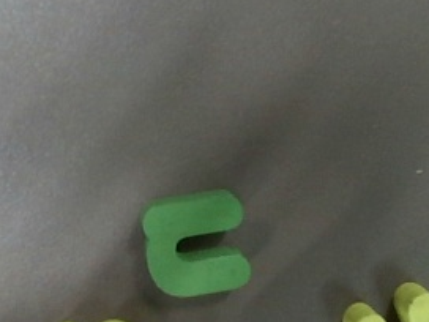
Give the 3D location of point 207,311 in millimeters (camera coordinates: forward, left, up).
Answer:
(156, 2, -38)

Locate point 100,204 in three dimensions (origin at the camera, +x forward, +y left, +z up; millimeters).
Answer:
(147, 28, -11)

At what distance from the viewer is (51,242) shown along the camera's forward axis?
0.478ft

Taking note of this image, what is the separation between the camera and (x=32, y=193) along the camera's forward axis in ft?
0.470

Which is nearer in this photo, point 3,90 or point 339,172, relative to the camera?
point 3,90

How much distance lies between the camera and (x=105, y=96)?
14.4 cm

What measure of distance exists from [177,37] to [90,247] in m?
0.055

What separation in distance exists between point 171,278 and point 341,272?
0.148 ft

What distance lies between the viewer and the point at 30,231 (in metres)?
0.144

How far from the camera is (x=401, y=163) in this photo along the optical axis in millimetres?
162

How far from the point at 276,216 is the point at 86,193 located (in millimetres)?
48

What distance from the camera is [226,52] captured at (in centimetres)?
14.9

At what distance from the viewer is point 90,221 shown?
14.7 cm

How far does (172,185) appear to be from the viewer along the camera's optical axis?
0.151 meters

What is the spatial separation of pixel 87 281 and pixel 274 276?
0.155 feet

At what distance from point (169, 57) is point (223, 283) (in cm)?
5.5

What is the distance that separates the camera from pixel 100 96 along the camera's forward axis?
144mm

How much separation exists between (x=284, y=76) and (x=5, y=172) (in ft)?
0.235

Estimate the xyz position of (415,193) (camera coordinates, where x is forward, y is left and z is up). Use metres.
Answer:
(0.164, -0.050, -0.008)

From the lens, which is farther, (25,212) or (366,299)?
(366,299)
